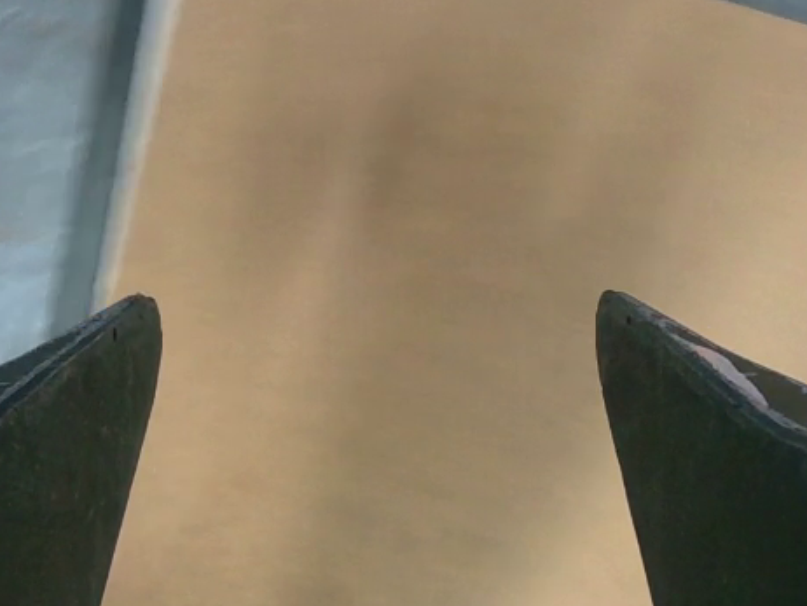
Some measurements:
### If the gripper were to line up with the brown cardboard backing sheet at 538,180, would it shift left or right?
right

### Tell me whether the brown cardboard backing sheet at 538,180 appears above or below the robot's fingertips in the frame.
above

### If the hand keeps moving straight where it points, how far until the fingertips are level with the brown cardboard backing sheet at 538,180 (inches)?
5

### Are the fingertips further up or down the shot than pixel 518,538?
up

